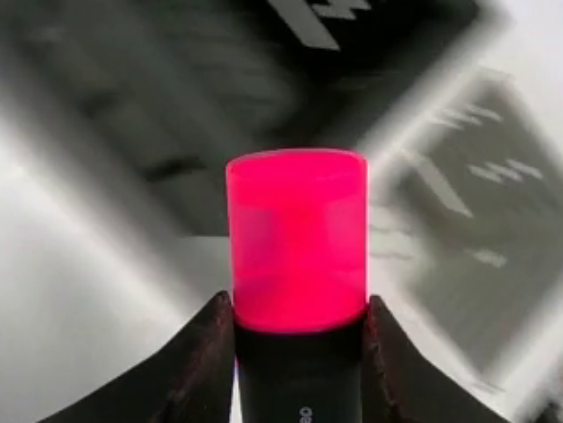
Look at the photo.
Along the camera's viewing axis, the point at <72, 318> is 30.5 cm out.
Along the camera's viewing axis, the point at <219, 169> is 20.8 cm out.
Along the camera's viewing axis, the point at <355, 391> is 14.2 cm out.
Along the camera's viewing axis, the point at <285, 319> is 13.1 cm out.
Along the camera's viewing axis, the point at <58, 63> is 26.6 cm out.
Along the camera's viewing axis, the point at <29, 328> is 29.9 cm out.
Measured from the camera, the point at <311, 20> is 22.1 cm away.
